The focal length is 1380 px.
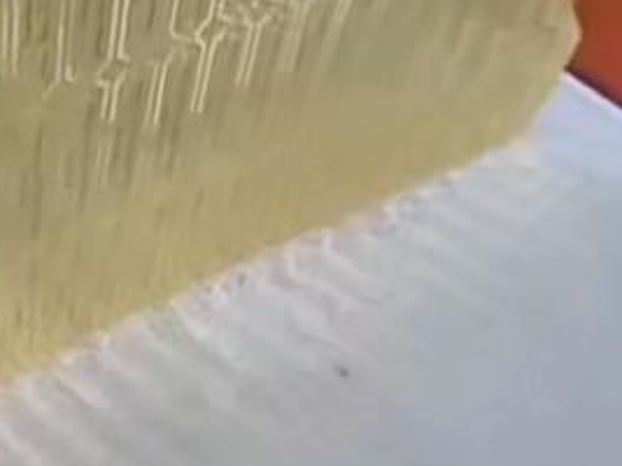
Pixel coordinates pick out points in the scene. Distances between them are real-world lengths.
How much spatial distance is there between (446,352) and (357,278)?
0.038 metres

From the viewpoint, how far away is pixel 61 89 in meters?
0.303

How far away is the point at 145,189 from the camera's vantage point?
36.9 centimetres

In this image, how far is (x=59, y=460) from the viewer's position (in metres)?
0.394

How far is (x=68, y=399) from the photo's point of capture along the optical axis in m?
0.406

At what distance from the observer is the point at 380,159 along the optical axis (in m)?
0.447

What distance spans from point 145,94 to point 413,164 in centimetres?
15.2

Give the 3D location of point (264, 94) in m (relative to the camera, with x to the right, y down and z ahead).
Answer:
(-0.012, -0.036, 0.362)

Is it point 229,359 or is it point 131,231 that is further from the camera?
point 229,359

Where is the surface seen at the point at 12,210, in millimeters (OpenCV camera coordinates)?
(-73, -6, 333)

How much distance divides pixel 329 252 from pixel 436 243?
1.40 inches

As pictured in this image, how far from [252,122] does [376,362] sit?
0.098 meters

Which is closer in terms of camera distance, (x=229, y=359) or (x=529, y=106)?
(x=229, y=359)

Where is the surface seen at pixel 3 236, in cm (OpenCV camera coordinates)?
(-7.7, 0.1, 34.1)

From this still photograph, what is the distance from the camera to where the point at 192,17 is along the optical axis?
31.4cm

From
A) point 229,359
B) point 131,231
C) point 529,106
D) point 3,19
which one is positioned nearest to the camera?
point 3,19

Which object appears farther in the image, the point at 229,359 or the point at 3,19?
the point at 229,359

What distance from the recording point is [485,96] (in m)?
0.448

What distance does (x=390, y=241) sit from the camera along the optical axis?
1.501ft

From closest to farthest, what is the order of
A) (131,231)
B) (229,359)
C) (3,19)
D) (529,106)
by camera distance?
1. (3,19)
2. (131,231)
3. (229,359)
4. (529,106)

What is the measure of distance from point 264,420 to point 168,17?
0.151 m

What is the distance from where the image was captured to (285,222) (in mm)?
443
